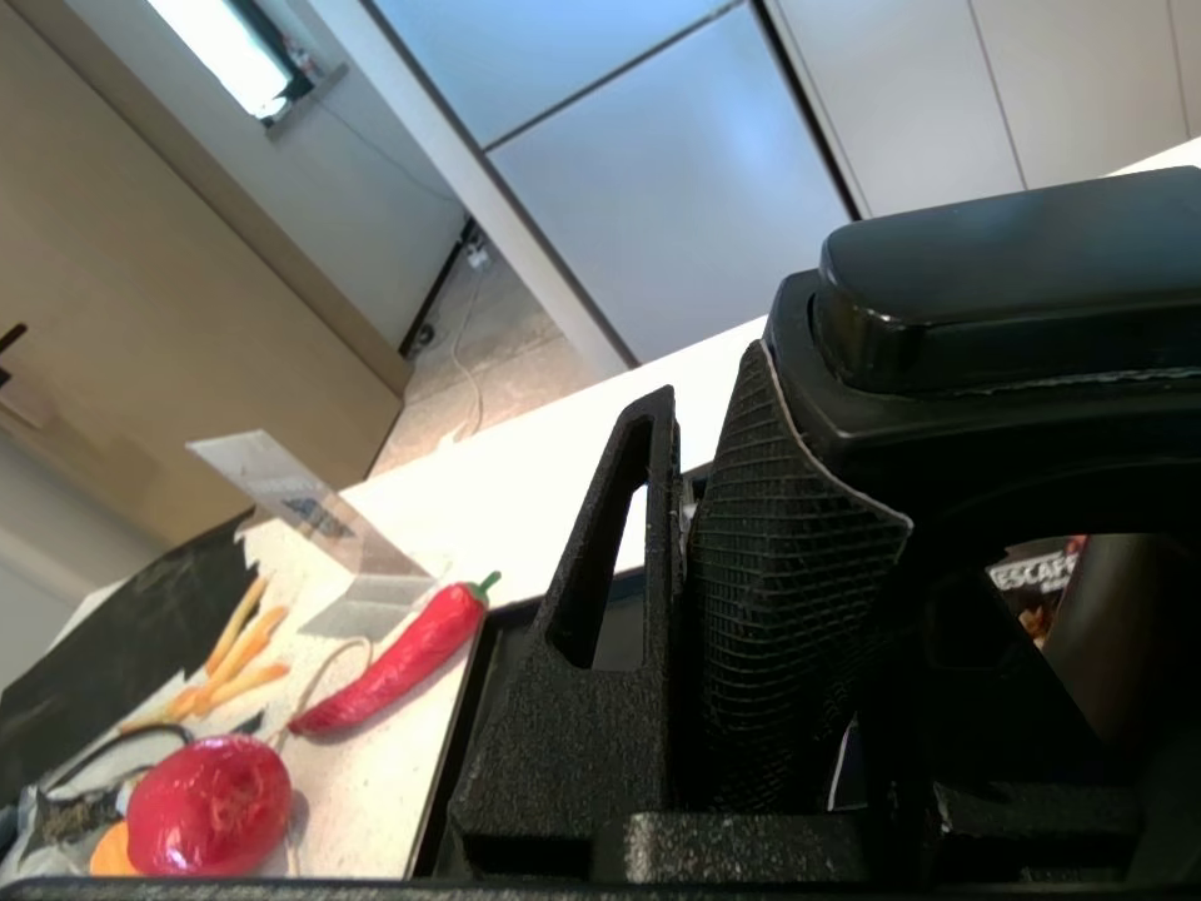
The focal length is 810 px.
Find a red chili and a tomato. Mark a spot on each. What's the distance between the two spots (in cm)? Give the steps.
Red chili: pixel (395, 657), depth ≈ 49.5 cm
Tomato: pixel (208, 801), depth ≈ 42.2 cm
Offset in the image plane ≈ 9.5 cm
Depth offset = 49.5 − 42.2 = 7.3 cm
Total distance = √(offset in the image plane² + depth offset²) = √(9.5² + 7.3²) = 12.0 cm
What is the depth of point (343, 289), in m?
3.297
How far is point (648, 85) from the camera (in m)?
1.562
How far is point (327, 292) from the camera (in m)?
2.964
